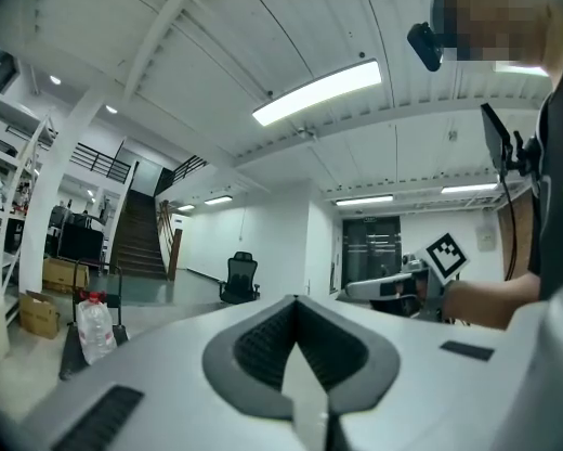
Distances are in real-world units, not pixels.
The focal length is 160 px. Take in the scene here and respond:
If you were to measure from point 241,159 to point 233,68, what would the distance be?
5.275ft

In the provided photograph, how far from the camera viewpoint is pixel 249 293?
2687mm

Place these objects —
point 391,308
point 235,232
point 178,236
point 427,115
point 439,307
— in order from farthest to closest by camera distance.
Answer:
1. point 235,232
2. point 178,236
3. point 427,115
4. point 391,308
5. point 439,307

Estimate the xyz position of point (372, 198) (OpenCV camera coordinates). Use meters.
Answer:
(1.813, -0.519, 2.899)

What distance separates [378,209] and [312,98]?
13.196 feet

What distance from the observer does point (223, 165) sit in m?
2.775

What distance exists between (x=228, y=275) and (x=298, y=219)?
1.707 metres

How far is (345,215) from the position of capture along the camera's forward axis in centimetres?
487.1

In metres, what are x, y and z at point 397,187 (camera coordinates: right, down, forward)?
(2.494, -0.813, 2.923)

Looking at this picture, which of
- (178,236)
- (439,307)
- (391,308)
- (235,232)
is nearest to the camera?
(439,307)

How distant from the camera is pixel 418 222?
12.749 ft

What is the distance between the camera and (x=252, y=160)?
2588 millimetres

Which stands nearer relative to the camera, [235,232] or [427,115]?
[427,115]

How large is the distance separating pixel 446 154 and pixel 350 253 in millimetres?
3889

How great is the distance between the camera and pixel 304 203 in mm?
3328

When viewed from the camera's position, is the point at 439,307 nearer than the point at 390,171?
Yes

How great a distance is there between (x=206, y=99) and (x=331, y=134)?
64.76 inches

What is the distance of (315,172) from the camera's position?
3.106m

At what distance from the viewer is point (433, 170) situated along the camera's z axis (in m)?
2.240

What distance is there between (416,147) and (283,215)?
2835 mm

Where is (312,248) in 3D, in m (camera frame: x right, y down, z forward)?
(0.631, 0.487, 3.302)

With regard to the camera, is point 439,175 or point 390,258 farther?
point 390,258

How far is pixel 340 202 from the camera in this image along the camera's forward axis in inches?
129.39
